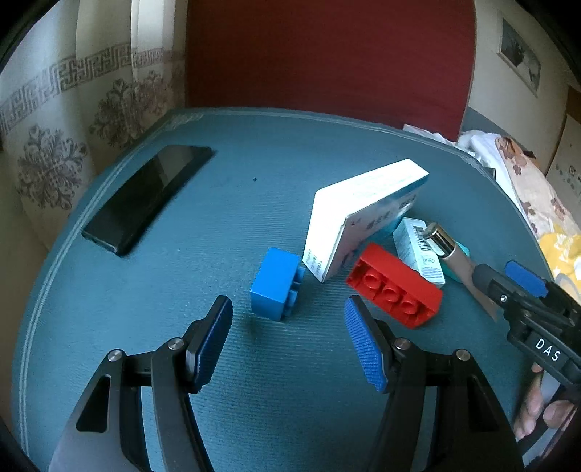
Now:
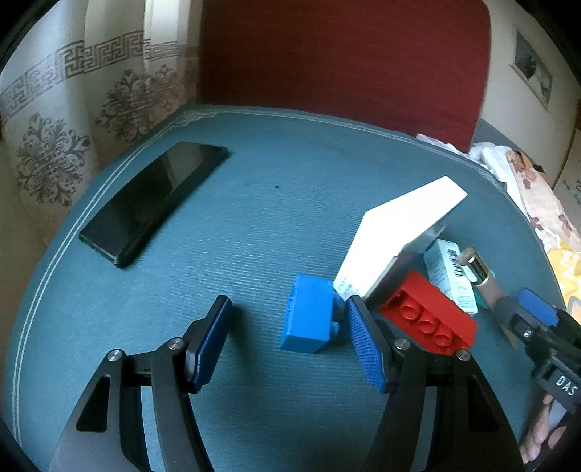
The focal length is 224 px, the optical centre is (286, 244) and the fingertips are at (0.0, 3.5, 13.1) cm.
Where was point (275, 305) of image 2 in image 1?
[250, 279]
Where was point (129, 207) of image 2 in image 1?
[122, 209]
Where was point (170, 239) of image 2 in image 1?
[162, 230]
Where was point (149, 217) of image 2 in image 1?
[143, 212]
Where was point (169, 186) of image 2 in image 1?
[160, 184]
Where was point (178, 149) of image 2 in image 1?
[167, 151]
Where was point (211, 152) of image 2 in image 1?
[197, 152]
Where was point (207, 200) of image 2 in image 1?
[193, 196]
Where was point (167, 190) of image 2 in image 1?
[158, 188]
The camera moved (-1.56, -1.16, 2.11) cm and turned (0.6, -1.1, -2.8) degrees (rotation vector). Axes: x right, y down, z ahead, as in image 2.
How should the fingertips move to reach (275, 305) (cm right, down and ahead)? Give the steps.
In image 1: (250, 279)
Lens distortion: small
Without the rotation = (250, 279) rotated by (-0.6, 1.1, 2.8) degrees = (253, 280)
Parallax in y = 280 − 305 = -25 px
Pixels from centre = 280 − 244 = 36 px
Depth = (focal length × move down − pixels from centre × move ahead) ÷ parallax = (224 × (-1.16) − 36 × 2.11) ÷ (-25) = (-259.84 − 75.96) ÷ (-25) = -335.8 ÷ (-25) = 13.4 cm
Right of the camera ≈ -0.7 cm
Down from the camera ≈ 3.8 cm
From the fingertips = (right, down, depth) − fingertips = (-0.7, 3.8, 13.4) − (0.0, 3.5, 13.1) = (-0.7, 0.3, 0.3) cm
Would the fingertips close on that exact spot? yes
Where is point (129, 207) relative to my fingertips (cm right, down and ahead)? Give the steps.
In image 1: (122, 209)
Lens distortion: too large to triangulate
Depth by eye ≈ 15.6 cm
Right of the camera ≈ -13.5 cm
Down from the camera ≈ -3.1 cm
From the fingertips = (right, down, depth) − fingertips = (-13.5, -3.1, 15.6) − (0.0, 3.5, 13.1) = (-13.5, -6.6, 2.5) cm
Would the fingertips close on that exact spot? no
